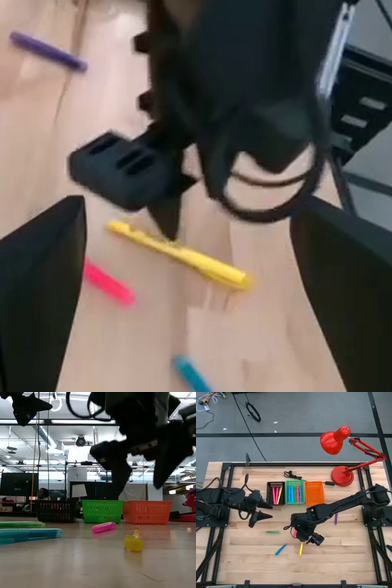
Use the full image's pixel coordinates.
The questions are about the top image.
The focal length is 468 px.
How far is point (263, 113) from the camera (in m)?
0.212
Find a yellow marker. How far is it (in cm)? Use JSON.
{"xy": [180, 252], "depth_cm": 40.3}
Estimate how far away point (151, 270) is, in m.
0.387
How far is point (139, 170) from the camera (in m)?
0.255
